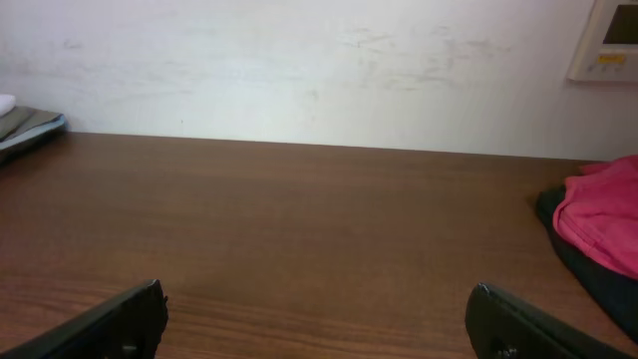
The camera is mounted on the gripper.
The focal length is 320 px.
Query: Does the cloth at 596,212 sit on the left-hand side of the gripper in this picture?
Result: no
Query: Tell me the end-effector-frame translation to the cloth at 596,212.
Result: right: 12.7 inches / down: 4.7 inches / forward: 9.9 inches
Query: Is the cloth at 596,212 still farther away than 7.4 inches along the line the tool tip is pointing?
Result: yes
